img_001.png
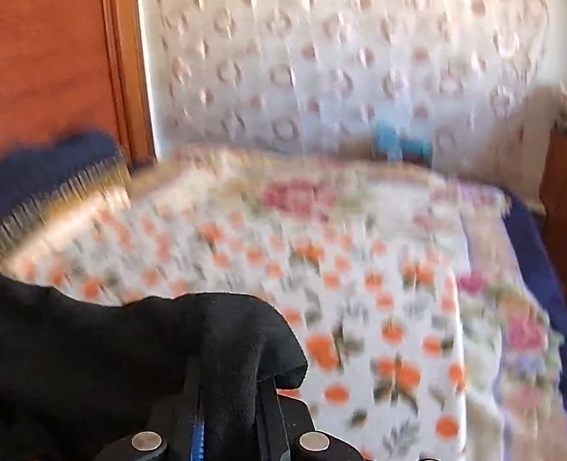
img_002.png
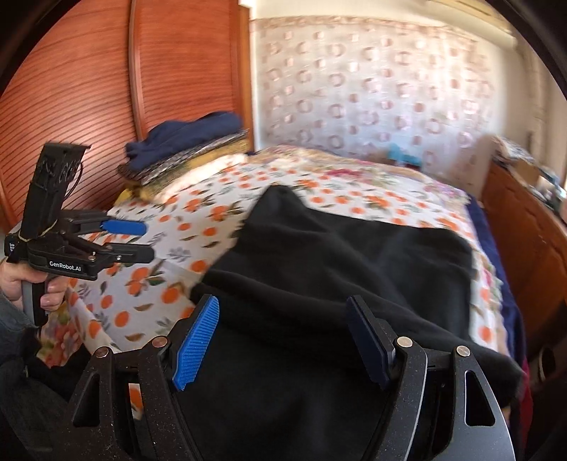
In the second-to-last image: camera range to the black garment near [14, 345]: 7 inches
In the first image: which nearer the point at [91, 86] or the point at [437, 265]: the point at [437, 265]
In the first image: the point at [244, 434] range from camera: 3 inches
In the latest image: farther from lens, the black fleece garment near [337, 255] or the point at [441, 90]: the point at [441, 90]
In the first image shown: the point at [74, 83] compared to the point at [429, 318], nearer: the point at [429, 318]
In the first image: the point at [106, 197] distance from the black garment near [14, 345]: 17 inches
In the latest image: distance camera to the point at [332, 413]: 4 inches
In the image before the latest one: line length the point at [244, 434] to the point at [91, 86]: 56 inches
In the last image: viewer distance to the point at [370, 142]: 67 inches
